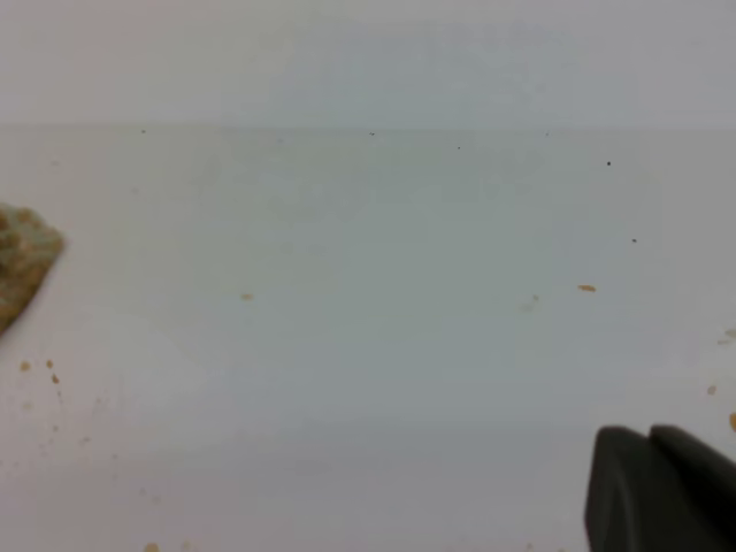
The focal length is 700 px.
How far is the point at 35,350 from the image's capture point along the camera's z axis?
0.35 meters

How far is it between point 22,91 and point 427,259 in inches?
13.66

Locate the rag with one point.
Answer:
[17, 269]

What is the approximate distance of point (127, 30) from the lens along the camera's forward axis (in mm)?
523

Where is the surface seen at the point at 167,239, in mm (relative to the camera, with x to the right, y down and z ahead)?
(-117, -35, 435)

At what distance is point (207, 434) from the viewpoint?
31.7 cm

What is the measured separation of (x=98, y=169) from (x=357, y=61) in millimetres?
211

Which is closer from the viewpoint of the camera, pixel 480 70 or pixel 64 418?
pixel 64 418

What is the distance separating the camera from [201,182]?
49.3 cm

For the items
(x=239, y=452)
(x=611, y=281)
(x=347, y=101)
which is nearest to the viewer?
(x=239, y=452)

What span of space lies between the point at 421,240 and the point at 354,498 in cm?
20.0

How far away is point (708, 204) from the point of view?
50.5 cm

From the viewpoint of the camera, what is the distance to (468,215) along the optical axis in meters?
0.48

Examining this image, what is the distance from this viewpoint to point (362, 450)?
31.7 centimetres

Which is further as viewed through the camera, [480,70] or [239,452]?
[480,70]

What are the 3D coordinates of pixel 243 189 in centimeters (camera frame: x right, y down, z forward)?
(-7.8, -7.5, 48.7)

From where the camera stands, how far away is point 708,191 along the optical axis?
0.52 m

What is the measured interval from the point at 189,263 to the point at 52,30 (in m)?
0.24
